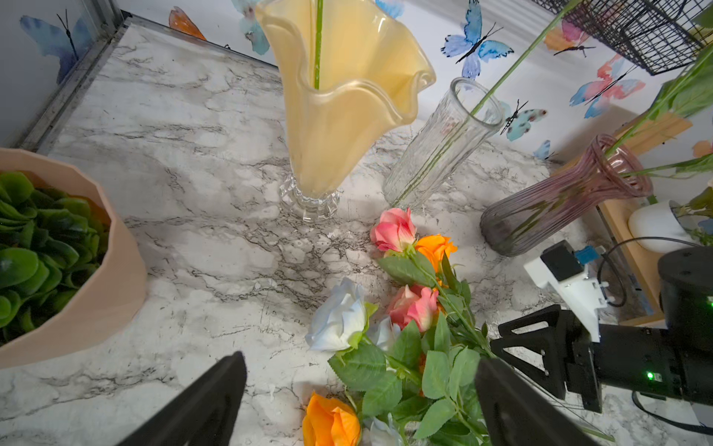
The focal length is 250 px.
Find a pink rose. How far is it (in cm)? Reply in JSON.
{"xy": [394, 231], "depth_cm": 33.5}
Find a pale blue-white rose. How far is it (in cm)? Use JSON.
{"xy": [340, 316], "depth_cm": 23.0}
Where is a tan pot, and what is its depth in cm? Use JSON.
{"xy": [102, 307], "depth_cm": 19.7}
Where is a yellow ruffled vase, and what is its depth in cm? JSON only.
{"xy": [374, 65], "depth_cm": 25.1}
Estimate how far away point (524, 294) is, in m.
0.46
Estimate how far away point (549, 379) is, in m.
0.26
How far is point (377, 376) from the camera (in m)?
0.24
